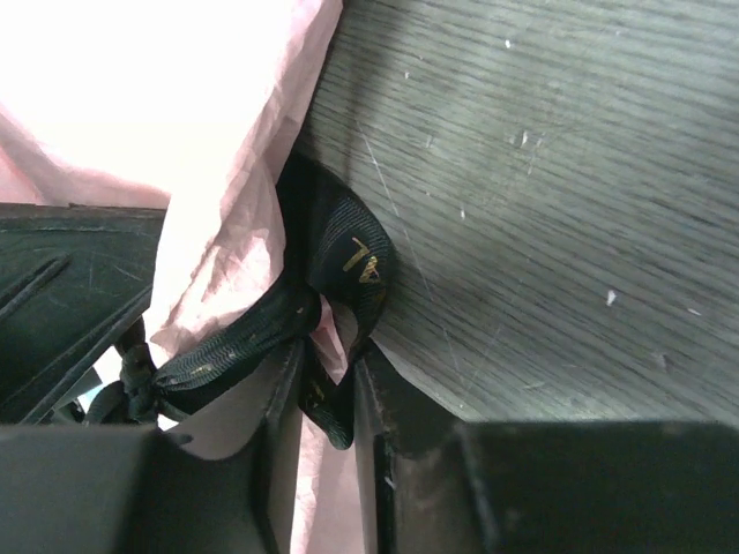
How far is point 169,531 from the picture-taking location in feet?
0.12

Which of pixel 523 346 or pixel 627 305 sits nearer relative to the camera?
pixel 627 305

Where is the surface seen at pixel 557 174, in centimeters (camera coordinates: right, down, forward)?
(3.5, -1.9, 9.5)

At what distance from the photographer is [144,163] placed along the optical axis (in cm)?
11.9

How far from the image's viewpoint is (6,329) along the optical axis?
4.26 inches

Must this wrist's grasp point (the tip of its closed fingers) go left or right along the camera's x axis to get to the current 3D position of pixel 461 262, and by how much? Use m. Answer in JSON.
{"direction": "right", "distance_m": 0.035}

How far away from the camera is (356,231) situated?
0.418 feet

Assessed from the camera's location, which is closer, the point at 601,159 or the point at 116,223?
the point at 601,159

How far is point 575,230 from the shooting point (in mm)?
98

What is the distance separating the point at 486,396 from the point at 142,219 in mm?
99

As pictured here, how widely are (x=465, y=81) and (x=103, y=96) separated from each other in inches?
3.33

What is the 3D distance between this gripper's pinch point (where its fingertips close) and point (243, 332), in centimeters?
3.6

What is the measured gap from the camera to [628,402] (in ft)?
0.35

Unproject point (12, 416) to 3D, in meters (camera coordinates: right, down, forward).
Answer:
(-0.084, 0.033, 0.111)

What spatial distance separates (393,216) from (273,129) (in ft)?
0.13

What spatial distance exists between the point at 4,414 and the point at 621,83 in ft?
0.48

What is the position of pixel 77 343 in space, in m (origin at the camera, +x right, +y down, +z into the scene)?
(-0.073, 0.017, 0.120)

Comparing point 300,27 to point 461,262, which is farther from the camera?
point 461,262

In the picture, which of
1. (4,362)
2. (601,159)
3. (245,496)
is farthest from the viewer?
(4,362)

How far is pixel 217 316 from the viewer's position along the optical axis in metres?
0.12

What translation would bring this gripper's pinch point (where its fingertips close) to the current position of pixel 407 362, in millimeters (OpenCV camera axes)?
(24, 6, 4)

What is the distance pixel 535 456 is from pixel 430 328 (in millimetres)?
104

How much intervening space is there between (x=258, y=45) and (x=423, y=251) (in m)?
0.06

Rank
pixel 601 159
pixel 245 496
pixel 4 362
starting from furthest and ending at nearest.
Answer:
1. pixel 4 362
2. pixel 601 159
3. pixel 245 496

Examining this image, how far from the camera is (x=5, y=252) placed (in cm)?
10.3

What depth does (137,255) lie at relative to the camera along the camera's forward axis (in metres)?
0.12
